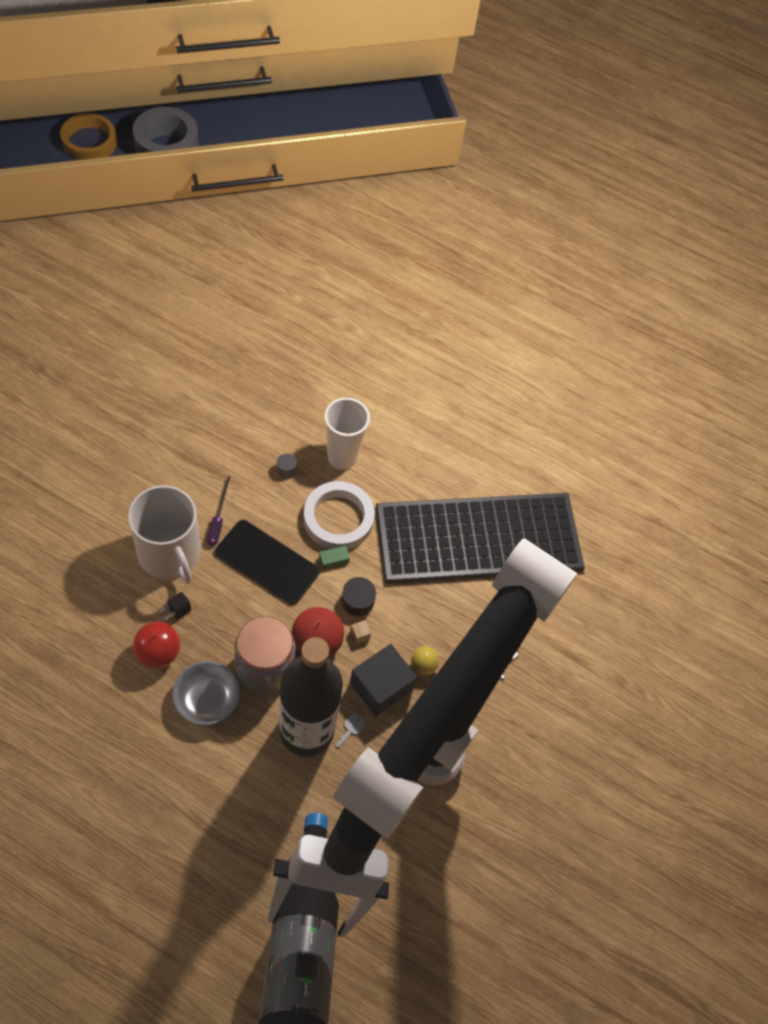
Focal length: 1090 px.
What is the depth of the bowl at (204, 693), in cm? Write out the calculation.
Actual size ≈ 8.9 cm
Endpoints: (173, 693), (239, 693)
Apparent size = 239 - 173 = 66 px
Depth = focal length · actual size / apparent size = 1090 · 8.9 / 66 = 147.0 cm
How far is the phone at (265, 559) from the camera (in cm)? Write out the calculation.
Actual size ≈ 14.5 cm
Endpoints: (227, 535), (308, 588)
Apparent size = √((308 - 227)² + (588 - 535)²) = 97 px
Depth = focal length · actual size / apparent size = 1090 · 14.5 / 97 = 162.9 cm
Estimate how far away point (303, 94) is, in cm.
203.1
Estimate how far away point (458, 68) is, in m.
2.134
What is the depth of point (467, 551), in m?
1.614
